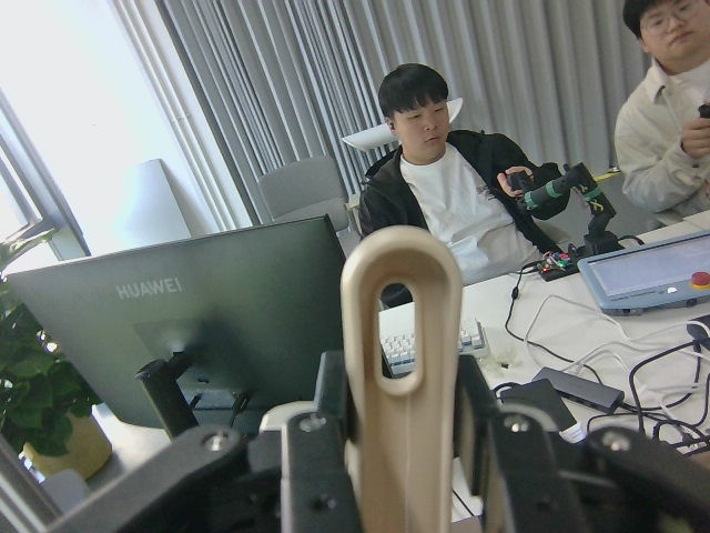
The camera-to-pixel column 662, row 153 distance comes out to 126.9cm.
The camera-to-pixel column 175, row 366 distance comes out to 71.3cm.
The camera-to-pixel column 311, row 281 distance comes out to 58.5cm.
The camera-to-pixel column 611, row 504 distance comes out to 9.9cm.
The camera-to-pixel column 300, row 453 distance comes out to 9.6cm.
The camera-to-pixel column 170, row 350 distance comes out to 73.9cm.
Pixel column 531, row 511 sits 8.0cm from the camera.
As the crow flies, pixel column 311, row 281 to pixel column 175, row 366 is 26.7cm.
